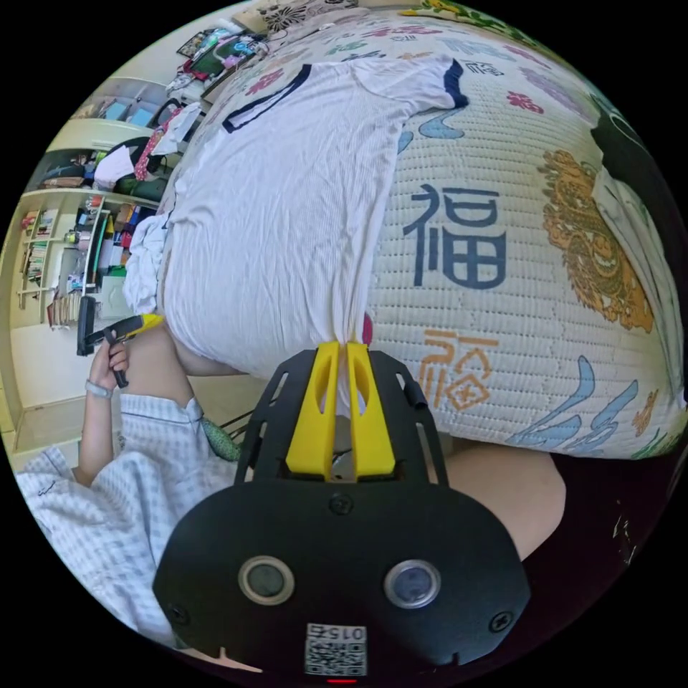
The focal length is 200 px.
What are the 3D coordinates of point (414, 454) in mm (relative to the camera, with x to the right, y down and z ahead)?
(24, 36, 61)

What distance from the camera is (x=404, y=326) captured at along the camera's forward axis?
15.0 cm

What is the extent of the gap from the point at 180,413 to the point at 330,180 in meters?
0.449

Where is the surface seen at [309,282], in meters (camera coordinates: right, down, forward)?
(-0.033, -0.063, 0.179)

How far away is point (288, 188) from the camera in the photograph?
183 millimetres

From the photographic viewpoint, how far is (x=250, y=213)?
0.695ft

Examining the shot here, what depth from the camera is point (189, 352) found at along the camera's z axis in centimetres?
43.7

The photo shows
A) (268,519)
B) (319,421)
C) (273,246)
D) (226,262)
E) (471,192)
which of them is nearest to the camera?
(268,519)

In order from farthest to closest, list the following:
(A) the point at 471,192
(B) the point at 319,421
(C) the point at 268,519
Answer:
(A) the point at 471,192
(B) the point at 319,421
(C) the point at 268,519

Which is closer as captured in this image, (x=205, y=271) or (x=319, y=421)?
(x=319, y=421)

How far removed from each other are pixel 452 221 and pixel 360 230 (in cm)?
7.5

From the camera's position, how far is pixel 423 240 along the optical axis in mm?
135

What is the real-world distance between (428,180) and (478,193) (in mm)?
43

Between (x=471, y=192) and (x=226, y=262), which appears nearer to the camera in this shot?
(x=471, y=192)

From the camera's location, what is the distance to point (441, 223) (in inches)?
5.00

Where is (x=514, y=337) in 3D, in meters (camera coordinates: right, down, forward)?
(0.120, -0.008, 0.114)

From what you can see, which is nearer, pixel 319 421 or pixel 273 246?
pixel 319 421

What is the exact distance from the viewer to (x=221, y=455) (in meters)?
0.296

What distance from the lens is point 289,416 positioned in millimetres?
74

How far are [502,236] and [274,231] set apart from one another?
0.719ft

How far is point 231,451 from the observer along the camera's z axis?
0.297m

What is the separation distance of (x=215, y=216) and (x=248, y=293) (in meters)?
0.184

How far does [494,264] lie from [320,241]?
147 mm
